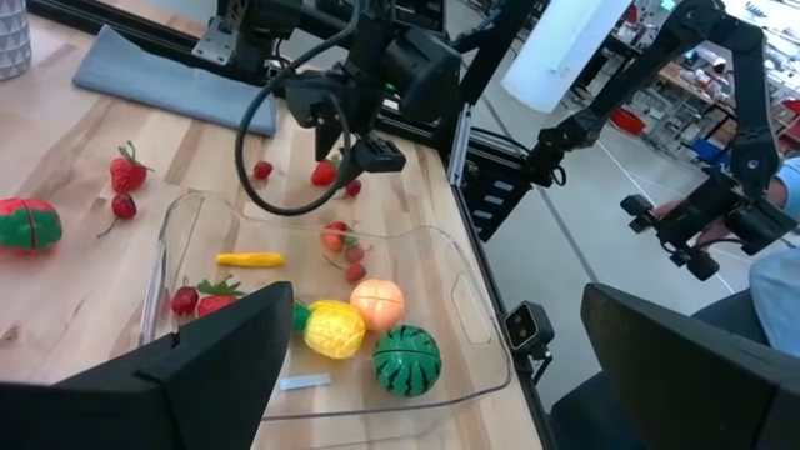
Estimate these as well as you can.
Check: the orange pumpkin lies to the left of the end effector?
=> yes
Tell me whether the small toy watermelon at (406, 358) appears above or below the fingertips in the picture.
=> below
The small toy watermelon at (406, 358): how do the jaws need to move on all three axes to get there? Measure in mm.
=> left 8; down 166; forward 191
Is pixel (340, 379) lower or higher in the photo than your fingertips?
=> lower
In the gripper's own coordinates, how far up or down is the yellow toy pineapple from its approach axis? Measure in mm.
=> down 148
